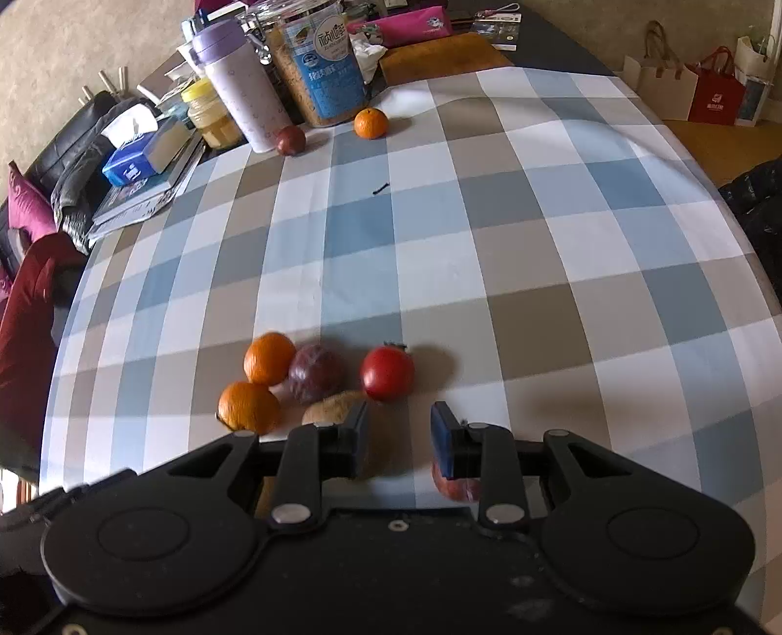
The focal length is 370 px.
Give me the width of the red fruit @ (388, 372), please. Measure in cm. Approximately 3.6 centimeters
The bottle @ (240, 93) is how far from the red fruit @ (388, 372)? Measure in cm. Approximately 36.8 centimeters
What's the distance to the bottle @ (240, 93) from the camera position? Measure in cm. Approximately 33.7 centimeters
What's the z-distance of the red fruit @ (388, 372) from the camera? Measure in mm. Approximately 220 millimeters
